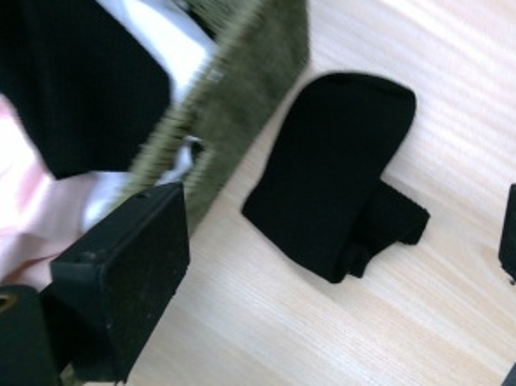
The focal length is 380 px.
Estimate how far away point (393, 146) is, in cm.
24.4
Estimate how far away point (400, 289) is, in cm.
25.4
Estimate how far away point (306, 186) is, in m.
0.251
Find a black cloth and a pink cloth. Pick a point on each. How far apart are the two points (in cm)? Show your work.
Black cloth: at (332, 216), depth ≈ 24.3 cm
Pink cloth: at (14, 209), depth ≈ 22.0 cm
Gap across the image ≈ 18.8 cm
Depth gap = 24.3 - 22.0 = 2.3 cm
Distance = √(gap across the image² + depth gap²) = √(18.8² + 2.3²) = 18.9 cm
